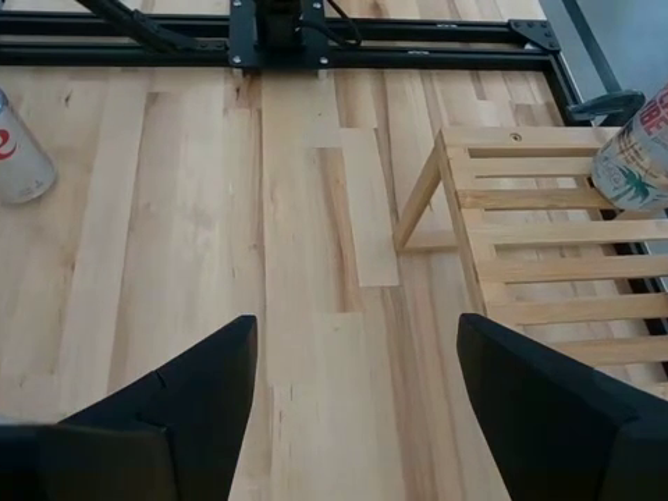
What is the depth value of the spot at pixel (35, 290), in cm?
Roughly 41.4 cm.

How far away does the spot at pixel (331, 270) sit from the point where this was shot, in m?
Approximately 0.457 m.

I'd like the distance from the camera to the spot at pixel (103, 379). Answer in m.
Roughly 0.386 m.

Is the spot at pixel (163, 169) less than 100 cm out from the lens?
Yes.

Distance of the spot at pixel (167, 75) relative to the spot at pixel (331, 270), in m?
I'd say 0.327 m.

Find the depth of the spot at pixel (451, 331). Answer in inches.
It's roughly 17.4 in from the lens.

